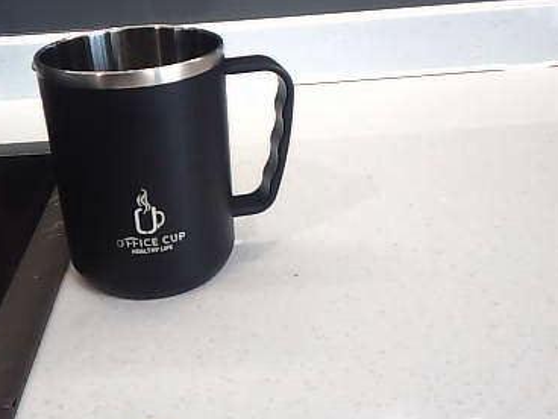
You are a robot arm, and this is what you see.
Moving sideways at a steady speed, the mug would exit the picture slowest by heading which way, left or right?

right

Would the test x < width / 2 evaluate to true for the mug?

yes

